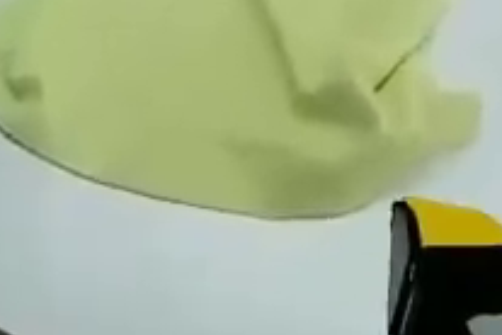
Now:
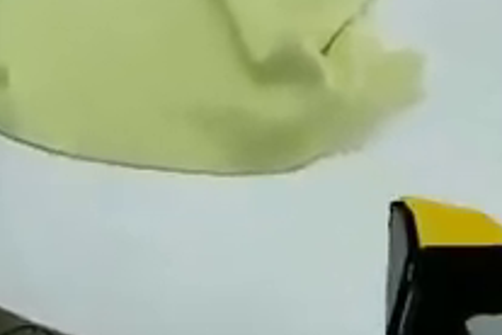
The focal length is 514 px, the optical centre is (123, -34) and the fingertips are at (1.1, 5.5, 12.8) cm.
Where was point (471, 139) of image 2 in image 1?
out of view
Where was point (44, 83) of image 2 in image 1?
[80, 100]
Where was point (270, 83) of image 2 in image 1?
[319, 120]
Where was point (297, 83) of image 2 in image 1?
[347, 124]
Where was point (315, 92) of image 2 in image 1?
[367, 134]
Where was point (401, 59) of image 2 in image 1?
[459, 101]
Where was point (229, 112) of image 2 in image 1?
[273, 148]
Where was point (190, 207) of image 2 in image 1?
[223, 248]
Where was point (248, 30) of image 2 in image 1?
[298, 58]
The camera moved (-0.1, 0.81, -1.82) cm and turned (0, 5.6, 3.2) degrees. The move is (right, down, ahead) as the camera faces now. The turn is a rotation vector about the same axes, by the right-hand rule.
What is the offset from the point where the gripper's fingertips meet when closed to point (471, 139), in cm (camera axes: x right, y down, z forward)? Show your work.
Match in image 1: out of view, so can't triangulate
Depth: about 19.2 cm
Right of the camera: about 16.4 cm
Down from the camera: about 8.2 cm
Offset = (right, down, depth) - fingertips = (16.4, 8.2, 19.2) - (1.1, 5.5, 12.8) = (15.3, 2.7, 6.4) cm
Between the fingers? no
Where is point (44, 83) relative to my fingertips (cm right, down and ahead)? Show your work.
Match in image 1: (80, 100)
Lens distortion: small
Without the rotation = (80, 100) rotated by (0, -5.6, -3.2) degrees = (37, 105)
Parallax in y = 105 - 83 = 22 px
Pixels from centre = 105 - (-34) = 139 px
Depth = (focal length * move down - pixels from centre * move ahead) / parallax = (514 * 0.81 - 139 * (-1.82)) / 22 = (416.34 - (-252.98)) / 22 = 669.32 / 22 = 30.4 cm
Right of the camera: about -4.8 cm
Down from the camera: about 7.1 cm
Offset = (right, down, depth) - fingertips = (-4.8, 7.1, 30.4) - (1.1, 5.5, 12.8) = (-5.9, 1.6, 17.6) cm
Between the fingers? no
